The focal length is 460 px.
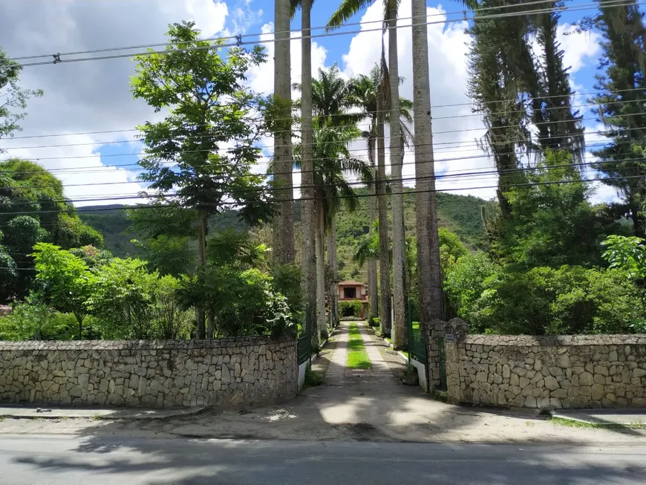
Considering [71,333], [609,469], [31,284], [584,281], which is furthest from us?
[31,284]

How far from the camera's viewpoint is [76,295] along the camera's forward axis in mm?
13180

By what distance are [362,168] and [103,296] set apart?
1917 centimetres

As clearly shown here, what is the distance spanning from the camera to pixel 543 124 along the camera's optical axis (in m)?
25.0

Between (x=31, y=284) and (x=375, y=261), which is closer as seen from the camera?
(x=31, y=284)

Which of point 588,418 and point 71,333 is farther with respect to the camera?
point 71,333

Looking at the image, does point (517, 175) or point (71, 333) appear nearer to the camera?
point (71, 333)

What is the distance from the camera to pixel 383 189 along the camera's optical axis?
2778 centimetres

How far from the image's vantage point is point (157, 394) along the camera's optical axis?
1100cm

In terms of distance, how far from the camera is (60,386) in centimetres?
1134

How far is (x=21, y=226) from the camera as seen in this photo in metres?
28.1

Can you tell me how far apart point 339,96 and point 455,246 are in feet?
62.9

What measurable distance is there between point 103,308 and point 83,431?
3.71 metres

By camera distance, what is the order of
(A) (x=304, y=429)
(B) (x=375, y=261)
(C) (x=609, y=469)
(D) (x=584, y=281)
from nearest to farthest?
(C) (x=609, y=469) < (A) (x=304, y=429) < (D) (x=584, y=281) < (B) (x=375, y=261)

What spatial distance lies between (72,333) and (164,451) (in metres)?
8.91

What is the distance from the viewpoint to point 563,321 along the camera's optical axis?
11.8m

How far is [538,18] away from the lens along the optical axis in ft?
82.3

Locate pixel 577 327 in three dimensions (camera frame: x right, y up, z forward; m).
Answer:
(6.53, -2.17, 11.76)

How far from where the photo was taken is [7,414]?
10344mm

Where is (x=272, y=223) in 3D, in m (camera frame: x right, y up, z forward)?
(-1.74, 0.67, 15.87)

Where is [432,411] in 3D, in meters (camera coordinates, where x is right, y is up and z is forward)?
(2.55, -3.92, 10.65)

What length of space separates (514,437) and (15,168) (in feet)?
116

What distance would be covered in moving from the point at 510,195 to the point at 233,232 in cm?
1608
